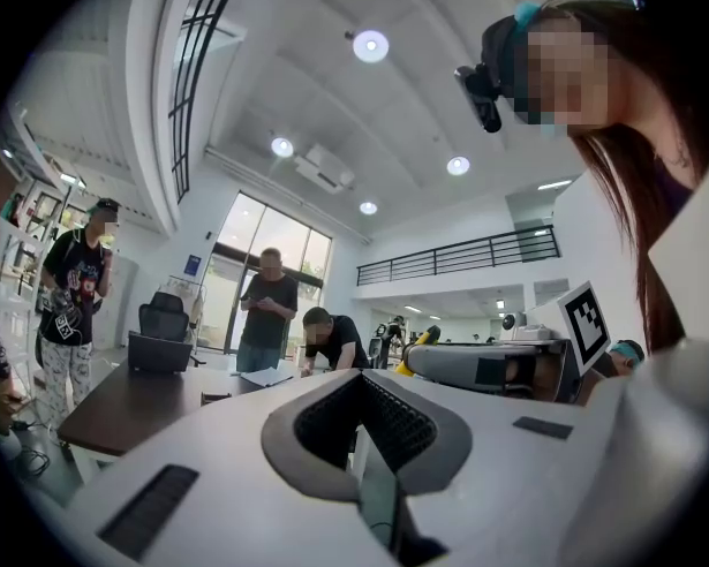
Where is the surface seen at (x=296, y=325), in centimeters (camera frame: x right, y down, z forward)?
(-168.5, 122.8, 487.7)

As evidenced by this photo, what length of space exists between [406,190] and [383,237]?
1726 millimetres

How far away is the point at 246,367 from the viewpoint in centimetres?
127.7

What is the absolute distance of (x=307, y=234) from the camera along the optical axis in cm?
526.8

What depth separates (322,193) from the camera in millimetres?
5134

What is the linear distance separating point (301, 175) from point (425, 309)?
19.730 feet

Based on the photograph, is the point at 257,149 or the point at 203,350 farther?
the point at 257,149

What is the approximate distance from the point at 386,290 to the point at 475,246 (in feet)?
8.878

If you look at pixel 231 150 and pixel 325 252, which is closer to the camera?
pixel 231 150

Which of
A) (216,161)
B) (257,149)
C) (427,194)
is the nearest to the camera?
(216,161)

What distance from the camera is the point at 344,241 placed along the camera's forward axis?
19.710 feet

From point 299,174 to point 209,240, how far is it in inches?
120.69

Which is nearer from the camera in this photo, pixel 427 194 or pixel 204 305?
pixel 204 305

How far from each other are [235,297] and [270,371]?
3.507 m

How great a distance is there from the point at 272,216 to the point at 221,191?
1505 millimetres

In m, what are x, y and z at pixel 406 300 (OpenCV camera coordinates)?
(1.559, 0.503, 5.086)

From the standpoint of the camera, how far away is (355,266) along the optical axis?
6238mm

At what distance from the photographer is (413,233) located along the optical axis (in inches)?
197.26

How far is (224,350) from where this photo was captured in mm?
3392

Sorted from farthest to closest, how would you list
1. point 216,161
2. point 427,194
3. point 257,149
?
point 427,194 > point 257,149 > point 216,161

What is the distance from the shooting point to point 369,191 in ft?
16.917

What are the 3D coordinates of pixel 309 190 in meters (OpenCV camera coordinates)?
(-1.382, -2.847, 4.902)

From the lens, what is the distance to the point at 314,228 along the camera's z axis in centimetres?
534.6
